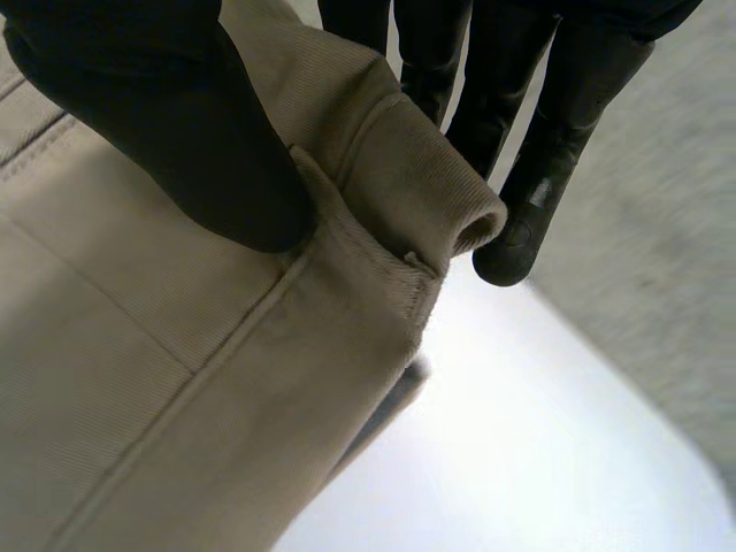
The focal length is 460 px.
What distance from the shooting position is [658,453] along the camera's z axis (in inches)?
19.53

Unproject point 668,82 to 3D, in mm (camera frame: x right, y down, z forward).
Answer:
(346, -216, 509)

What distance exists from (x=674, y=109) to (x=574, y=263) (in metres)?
0.21

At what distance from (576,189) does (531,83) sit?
14.6cm

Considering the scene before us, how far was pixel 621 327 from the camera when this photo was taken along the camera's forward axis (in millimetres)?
592

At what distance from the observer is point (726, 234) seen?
1.695ft

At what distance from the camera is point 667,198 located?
0.54 metres

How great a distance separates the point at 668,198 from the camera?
0.54 metres

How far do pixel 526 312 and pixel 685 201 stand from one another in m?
0.23

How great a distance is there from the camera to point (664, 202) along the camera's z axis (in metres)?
0.54

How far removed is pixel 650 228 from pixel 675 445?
0.27 m

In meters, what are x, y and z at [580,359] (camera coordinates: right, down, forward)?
(0.267, 0.108, 0.557)

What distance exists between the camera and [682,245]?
21.23 inches

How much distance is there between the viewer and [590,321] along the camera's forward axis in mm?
609

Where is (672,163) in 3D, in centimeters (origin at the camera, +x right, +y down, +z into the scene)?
(36.1, -12.7, 52.5)

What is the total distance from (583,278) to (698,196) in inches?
6.23

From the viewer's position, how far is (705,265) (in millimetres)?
533

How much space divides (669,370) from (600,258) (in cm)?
16.9
